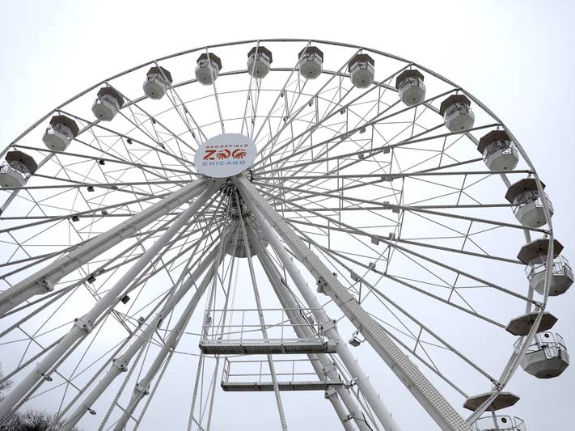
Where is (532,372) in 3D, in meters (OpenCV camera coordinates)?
(6.61, 4.23, 13.13)

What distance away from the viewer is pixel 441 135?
1249cm

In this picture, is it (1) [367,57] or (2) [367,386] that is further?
(1) [367,57]

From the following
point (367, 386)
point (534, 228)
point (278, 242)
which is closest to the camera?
point (367, 386)

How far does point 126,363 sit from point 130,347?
1.44ft

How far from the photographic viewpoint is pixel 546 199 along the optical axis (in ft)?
45.8

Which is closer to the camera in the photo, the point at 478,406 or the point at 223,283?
the point at 478,406

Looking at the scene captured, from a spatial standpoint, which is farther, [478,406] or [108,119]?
[108,119]

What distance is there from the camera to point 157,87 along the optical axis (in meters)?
17.1

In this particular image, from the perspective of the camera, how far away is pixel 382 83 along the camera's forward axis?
1684cm

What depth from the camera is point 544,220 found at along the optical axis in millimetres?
13922

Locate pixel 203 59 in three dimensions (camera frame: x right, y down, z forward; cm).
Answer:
(-309, -572, 1778)

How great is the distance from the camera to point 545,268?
13.7 metres

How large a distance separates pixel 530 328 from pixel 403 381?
6.55 metres

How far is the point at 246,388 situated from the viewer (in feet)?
41.1

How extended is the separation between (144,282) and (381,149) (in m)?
7.75

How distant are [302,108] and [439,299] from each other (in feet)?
25.1

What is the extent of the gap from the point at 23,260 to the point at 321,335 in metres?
8.14

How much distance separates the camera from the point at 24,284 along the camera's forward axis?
10444 mm

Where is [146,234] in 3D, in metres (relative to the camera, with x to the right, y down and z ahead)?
(-4.24, 0.56, 14.61)

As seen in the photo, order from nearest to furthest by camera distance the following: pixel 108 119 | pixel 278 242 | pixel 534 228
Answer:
pixel 278 242 < pixel 534 228 < pixel 108 119

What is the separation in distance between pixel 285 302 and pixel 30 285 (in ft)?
22.6

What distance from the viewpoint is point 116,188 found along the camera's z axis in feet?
47.6
